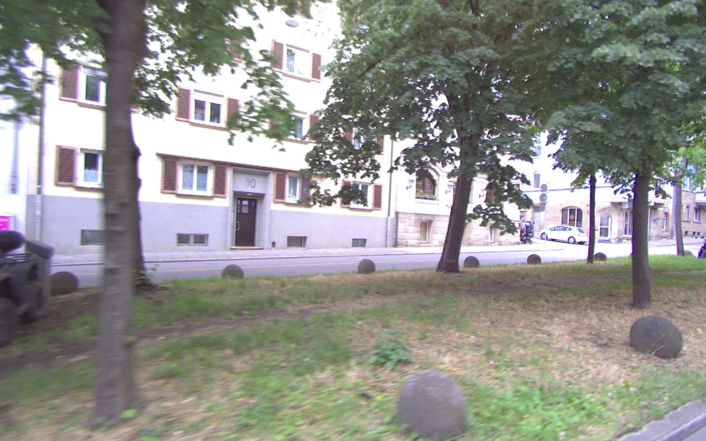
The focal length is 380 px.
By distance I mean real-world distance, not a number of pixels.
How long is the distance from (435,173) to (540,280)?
15.4m

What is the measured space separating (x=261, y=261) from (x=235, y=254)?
2311 millimetres

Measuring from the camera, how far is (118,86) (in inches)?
106

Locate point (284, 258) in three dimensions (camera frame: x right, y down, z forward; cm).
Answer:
(-257, 138, 1432)

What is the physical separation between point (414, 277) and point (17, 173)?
48.4 feet

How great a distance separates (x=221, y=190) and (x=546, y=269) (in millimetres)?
13432

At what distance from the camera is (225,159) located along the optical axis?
17.0 meters

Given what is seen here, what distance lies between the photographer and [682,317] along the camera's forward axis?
5.60m

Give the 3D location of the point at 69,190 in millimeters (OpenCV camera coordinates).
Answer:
(-10722, -1088, 14468)

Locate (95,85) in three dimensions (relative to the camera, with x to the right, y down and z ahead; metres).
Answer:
(-1.73, -0.87, 2.58)

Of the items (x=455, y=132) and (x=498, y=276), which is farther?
(x=498, y=276)

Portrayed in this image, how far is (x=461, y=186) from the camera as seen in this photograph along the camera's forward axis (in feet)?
31.8

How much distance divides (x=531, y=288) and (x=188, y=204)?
1426cm

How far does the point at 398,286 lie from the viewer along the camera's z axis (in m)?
7.08

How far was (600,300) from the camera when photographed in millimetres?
6389

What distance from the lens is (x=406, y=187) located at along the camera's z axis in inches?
873

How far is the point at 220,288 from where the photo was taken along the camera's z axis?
6315mm

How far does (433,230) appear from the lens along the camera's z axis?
23.2 m

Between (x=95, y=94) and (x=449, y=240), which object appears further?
(x=449, y=240)

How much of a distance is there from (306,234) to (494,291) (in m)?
13.4

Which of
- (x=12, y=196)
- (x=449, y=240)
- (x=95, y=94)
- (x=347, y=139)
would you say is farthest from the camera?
(x=12, y=196)

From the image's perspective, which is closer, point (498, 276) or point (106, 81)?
point (106, 81)

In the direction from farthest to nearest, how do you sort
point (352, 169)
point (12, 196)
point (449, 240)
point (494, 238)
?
1. point (494, 238)
2. point (12, 196)
3. point (449, 240)
4. point (352, 169)
